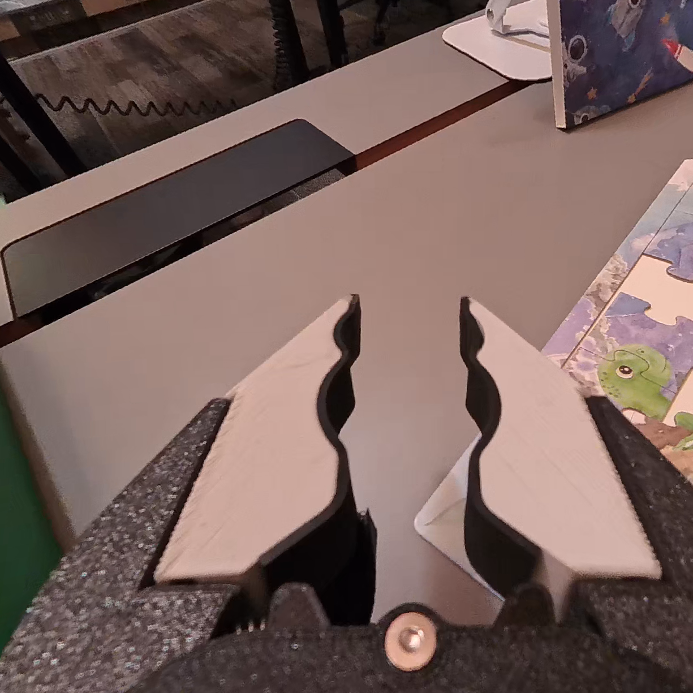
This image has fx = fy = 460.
I want to know how far the wood-plank floor at pixel 156,61 is from the camera.
Options: 5.28 metres | 2.68 metres
=> 2.68 metres
Guess how far the matte grey table at pixel 403,226 is from the lens.
Options: 0.06 metres | 0.14 metres | 0.30 metres | 0.65 metres
=> 0.30 metres
depth of the point at 12,301
Options: 0.34 metres | 0.48 metres
=> 0.34 metres
Length of the straight line joining the wood-plank floor at pixel 156,61 and the point at 121,77?
Options: 0.21 metres | 0.13 metres
=> 0.21 metres
Estimate depth: the point at 205,17.
Options: 3.05 metres | 1.44 metres
=> 3.05 metres
Along the viewing direction, how far away is the point at 444,595?
Options: 0.07 metres | 0.11 metres | 0.16 metres
=> 0.16 metres
i need the depth for the point at 552,175
Options: 0.30 metres | 0.65 metres
=> 0.30 metres
